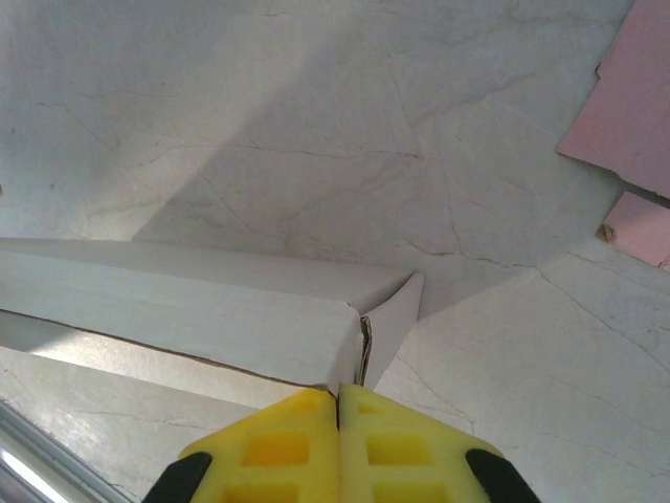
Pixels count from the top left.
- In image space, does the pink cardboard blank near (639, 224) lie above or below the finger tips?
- above
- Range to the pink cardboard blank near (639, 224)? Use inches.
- 7.4 inches
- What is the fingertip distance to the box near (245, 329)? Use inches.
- 1.5 inches
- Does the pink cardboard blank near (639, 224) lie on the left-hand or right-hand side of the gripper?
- right
